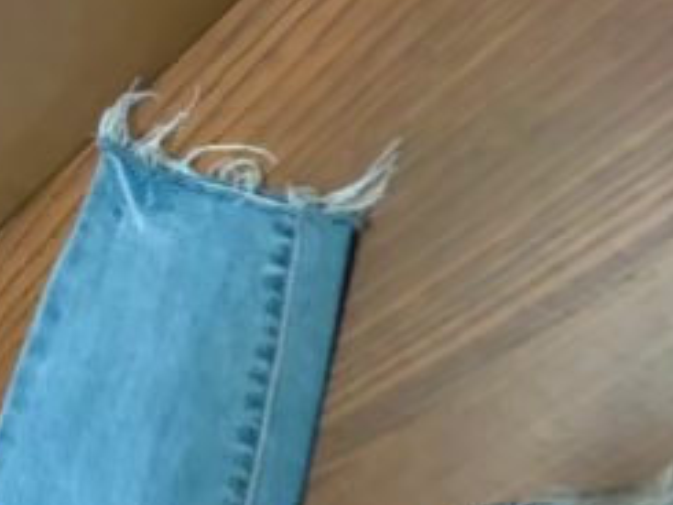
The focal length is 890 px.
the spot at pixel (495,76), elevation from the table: 0.00 m
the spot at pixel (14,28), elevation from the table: 0.06 m
